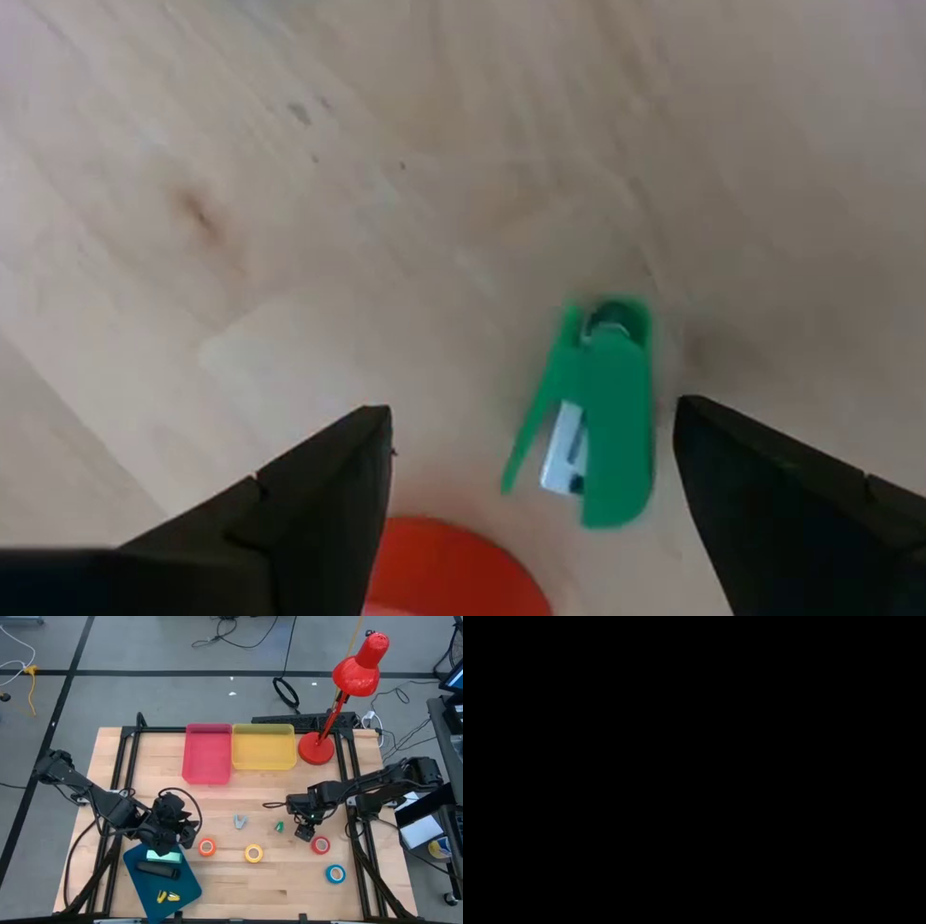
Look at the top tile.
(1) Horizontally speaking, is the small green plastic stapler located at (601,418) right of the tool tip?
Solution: Yes.
